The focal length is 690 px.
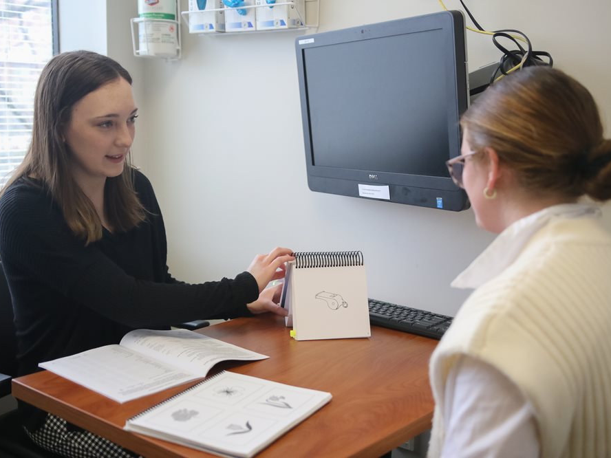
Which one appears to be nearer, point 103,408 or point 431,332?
point 103,408

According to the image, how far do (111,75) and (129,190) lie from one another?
32cm

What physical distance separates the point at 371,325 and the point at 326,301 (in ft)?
0.53

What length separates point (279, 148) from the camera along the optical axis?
7.30ft

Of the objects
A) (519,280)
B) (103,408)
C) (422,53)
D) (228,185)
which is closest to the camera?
(519,280)

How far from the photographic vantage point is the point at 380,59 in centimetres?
171

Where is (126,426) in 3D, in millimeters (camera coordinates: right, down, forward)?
(-296, 326, 1127)

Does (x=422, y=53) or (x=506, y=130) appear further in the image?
(x=422, y=53)

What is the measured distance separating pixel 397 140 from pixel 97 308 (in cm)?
83

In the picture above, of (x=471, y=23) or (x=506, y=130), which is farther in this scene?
(x=471, y=23)

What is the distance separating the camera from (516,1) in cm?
163

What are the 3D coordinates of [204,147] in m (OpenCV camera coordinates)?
(-0.36, -0.29, 2.45)

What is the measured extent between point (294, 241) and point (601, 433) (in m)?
1.43

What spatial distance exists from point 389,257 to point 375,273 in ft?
0.25

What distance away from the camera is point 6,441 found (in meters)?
1.56

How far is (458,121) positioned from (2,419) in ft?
4.29

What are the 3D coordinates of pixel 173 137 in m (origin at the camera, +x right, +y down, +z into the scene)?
(-0.49, -0.34, 2.55)

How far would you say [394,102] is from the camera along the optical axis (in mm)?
1709

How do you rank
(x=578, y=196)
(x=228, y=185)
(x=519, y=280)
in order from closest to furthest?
(x=519, y=280), (x=578, y=196), (x=228, y=185)

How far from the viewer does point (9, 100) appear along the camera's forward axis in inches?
98.9

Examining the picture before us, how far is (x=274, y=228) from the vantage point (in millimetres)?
2291

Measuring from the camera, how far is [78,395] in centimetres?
127

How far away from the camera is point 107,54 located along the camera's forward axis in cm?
246
